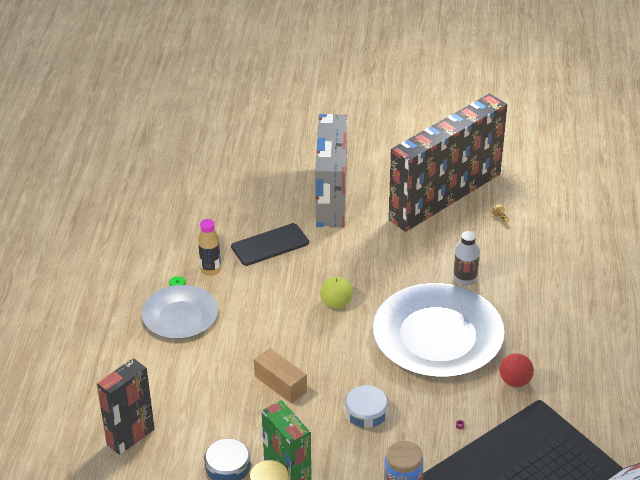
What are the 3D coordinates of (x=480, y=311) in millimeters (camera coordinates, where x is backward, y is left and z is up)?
(-2890, -331, -147)

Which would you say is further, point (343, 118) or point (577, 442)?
point (343, 118)

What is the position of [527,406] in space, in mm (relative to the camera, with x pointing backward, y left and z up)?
(-2698, -399, -320)

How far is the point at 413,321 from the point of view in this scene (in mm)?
2882

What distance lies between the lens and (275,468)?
96.88 inches

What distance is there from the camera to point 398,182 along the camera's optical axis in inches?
119.27

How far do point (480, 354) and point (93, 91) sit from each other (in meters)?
1.28

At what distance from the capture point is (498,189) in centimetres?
320.6

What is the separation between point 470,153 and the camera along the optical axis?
3.11 m

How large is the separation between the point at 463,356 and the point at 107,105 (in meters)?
1.19

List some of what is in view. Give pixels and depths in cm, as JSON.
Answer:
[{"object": "jar", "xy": [403, 462], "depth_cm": 242.4}, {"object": "box", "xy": [331, 170], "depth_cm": 300.7}]

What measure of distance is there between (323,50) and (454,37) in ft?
1.14

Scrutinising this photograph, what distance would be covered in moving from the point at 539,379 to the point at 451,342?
0.19 metres

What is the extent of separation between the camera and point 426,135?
119.19 inches

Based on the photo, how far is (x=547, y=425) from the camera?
8.724 feet

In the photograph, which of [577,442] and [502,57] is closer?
[577,442]

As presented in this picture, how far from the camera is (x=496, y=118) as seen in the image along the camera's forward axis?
311.2 centimetres

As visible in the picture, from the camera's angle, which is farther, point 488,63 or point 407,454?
point 488,63
